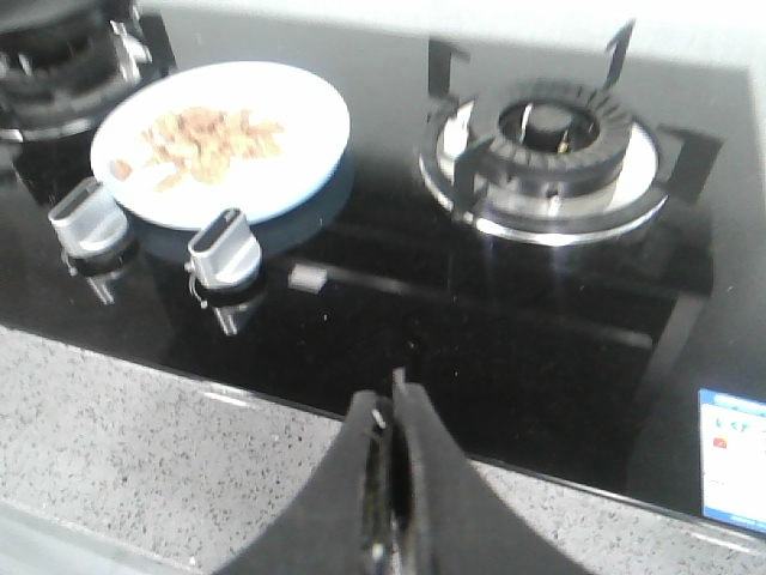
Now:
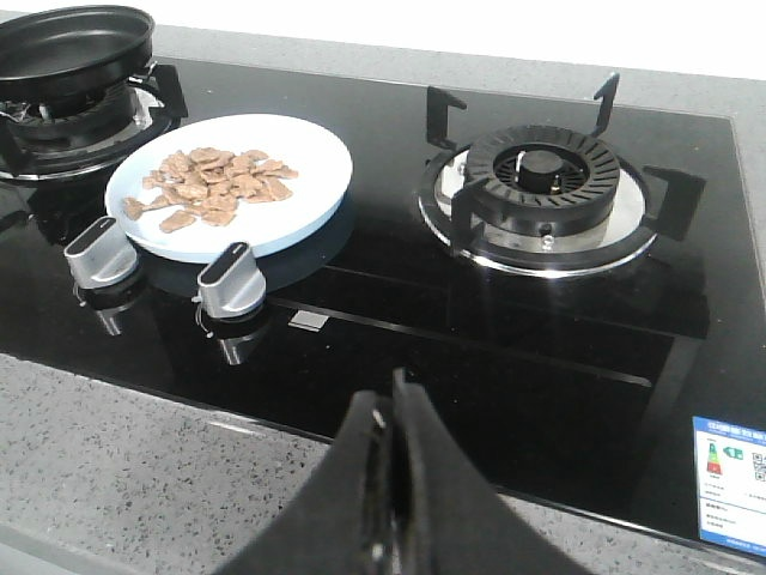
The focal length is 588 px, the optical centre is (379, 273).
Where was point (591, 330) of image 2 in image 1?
[597, 298]
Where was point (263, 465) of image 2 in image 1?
[260, 439]
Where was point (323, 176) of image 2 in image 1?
[320, 133]
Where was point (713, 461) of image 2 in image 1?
[720, 436]
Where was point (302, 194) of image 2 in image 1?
[297, 153]
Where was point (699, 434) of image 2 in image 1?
[705, 407]
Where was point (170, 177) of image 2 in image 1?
[159, 136]
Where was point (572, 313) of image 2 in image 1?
[578, 280]
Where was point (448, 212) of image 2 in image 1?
[450, 174]
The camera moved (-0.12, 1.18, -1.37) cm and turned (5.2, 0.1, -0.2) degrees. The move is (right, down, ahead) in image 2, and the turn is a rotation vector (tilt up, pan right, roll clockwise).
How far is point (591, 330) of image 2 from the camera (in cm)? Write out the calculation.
Same point in image 1: (597, 298)
Lens distortion: small
Corrected for the turn = (597, 298) rotated by (-5.2, -0.1, 0.2) degrees = (597, 353)
Parallax in y = 353 − 330 = 23 px
Pixels from centre = 353 − 273 = 80 px
Depth = (focal length × move down − pixels from centre × move ahead) ÷ parallax = (588 × 1.18 − 80 × (-1.37)) ÷ 23 = (693.84 − (-109.6)) ÷ 23 = 803.44 ÷ 23 = 34.9 cm
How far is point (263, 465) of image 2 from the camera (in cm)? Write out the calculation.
Same point in image 1: (260, 439)
Lens distortion: small
Corrected for the turn = (260, 439) rotated by (-5.2, -0.1, 0.2) degrees = (255, 498)
Parallax in y = 498 − 465 = 33 px
Pixels from centre = 498 − 273 = 225 px
Depth = (focal length × move down − pixels from centre × move ahead) ÷ parallax = (588 × 1.18 − 225 × (-1.37)) ÷ 33 = (693.84 − (-308.25)) ÷ 33 = 1002.09 ÷ 33 = 30.4 cm
